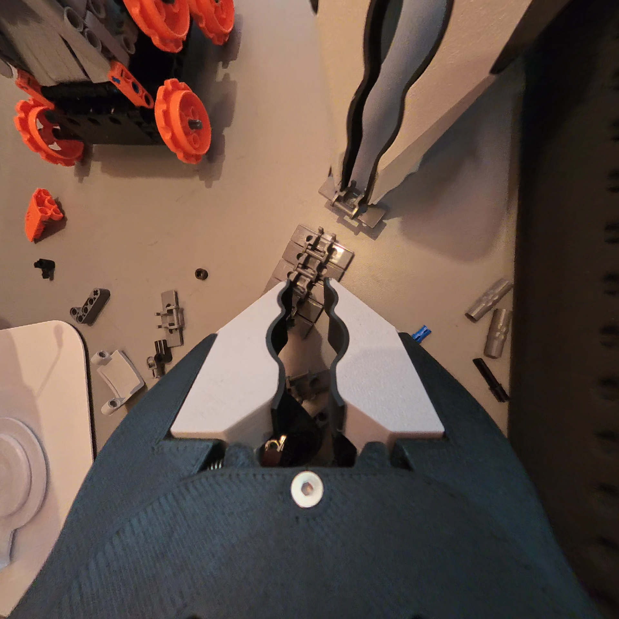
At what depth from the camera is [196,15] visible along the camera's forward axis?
15.1 cm

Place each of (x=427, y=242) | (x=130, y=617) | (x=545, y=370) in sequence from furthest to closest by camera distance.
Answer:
(x=427, y=242) > (x=545, y=370) > (x=130, y=617)

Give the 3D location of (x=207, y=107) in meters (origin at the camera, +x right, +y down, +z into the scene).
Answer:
(-0.071, -0.140, 0.180)

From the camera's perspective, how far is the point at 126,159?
0.20 m

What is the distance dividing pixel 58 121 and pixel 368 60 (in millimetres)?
195

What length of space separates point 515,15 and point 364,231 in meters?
0.09

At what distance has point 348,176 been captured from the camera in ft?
0.43

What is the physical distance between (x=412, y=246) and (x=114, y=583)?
0.16m

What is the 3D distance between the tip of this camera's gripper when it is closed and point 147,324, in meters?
0.12

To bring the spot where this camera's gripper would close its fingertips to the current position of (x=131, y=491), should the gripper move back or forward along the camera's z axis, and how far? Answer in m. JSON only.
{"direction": "back", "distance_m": 0.099}

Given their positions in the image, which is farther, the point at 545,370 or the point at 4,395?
the point at 4,395

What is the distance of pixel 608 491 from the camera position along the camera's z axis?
0.348 feet

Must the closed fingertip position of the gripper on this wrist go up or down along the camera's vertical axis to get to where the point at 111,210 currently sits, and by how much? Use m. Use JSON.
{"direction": "up", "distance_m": 0.060}

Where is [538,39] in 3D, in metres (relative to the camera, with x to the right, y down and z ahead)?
(0.111, -0.131, 0.126)

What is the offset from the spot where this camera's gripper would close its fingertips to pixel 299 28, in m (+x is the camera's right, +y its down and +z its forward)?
(-0.007, -0.163, 0.013)

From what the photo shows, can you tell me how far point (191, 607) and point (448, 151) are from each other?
0.19 metres

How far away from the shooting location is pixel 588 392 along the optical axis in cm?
10.9

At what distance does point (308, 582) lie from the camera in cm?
3.9

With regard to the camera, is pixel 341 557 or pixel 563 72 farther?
pixel 563 72

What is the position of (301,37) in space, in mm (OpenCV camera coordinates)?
(-5, -172, 164)

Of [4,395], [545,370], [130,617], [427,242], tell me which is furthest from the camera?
[4,395]

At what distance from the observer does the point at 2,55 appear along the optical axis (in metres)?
0.14

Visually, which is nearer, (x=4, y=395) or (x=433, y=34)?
(x=433, y=34)

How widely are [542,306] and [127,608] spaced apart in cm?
16.2

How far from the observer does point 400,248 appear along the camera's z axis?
147 millimetres

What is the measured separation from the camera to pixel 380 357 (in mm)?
84

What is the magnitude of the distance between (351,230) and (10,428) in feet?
0.99
